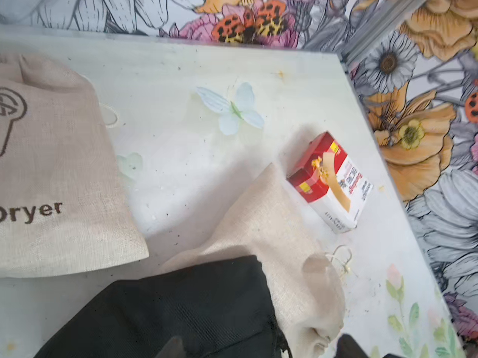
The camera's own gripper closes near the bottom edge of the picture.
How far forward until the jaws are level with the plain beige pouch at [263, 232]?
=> Measured along the approach axis, the fingertips are short of the plain beige pouch at [263, 232] by 193 mm.
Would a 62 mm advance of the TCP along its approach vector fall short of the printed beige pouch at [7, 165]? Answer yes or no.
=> Yes
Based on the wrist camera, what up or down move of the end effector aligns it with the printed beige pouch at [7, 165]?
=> The up/down move of the end effector in its own frame that lines it up with the printed beige pouch at [7, 165] is 27 mm up.
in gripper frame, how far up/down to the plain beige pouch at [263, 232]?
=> The TCP, moving up or down in the gripper's own frame to center on the plain beige pouch at [263, 232], needs to go 71 mm down.
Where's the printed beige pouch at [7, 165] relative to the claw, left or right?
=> Relative to the end effector, the printed beige pouch at [7, 165] falls on the left.
